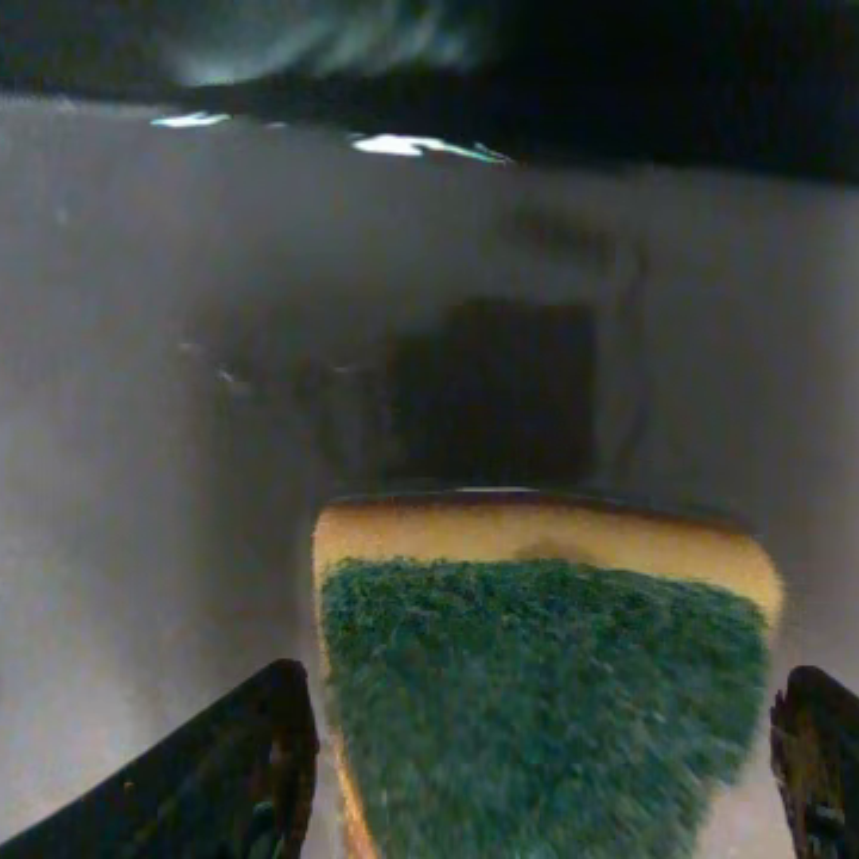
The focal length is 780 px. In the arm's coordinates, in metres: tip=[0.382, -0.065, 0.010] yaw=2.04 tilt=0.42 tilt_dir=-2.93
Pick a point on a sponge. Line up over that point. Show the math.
Sponge: at (540, 645)
Where the gripper would land: (538, 705)
Error right in the picture ≈ -0.001 m
Error up in the picture ≈ 0.011 m
Picture right, in the arm's axes = (cos(yaw), sin(yaw)) = (cos(2.04), sin(2.04)) = (-0.452, 0.892)
Picture up, in the arm's axes = (-sin(yaw), cos(yaw)) = (-0.892, -0.452)
Move = error right × picture right + error up × picture up = -0.001 × (-0.452, 0.892) + 0.011 × (-0.892, -0.452) = (-0.009, -0.006) m
Target = tip + move = (0.382, -0.065) + (-0.009, -0.006) = (0.373, -0.071) m
Distance to move = √((-0.009)² + (-0.006)²) = 0.011 m
Lined up to begin with (within 0.02 m)? 0.011 < 0.02, so yes
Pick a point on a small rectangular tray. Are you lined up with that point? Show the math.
Small rectangular tray: at (15, 430)
Where the gripper would land: (538, 705)
Error right in the picture ≈ -0.069 m
Error up in the picture ≈ 0.033 m
Picture right, in the arm's axes = (cos(yaw), sin(yaw)) = (cos(2.04), sin(2.04)) = (-0.452, 0.892)
Picture up, in the arm's axes = (-sin(yaw), cos(yaw)) = (-0.892, -0.452)
Move = error right × picture right + error up × picture up = -0.069 × (-0.452, 0.892) + 0.033 × (-0.892, -0.452) = (0.002, -0.076) m
Target = tip + move = (0.382, -0.065) + (0.002, -0.076) = (0.384, -0.141) m
Distance to move = √(0.002² + (-0.076)²) = 0.076 m
Lined up (within 0.02 m)? 0.076 ≥ 0.02, so no
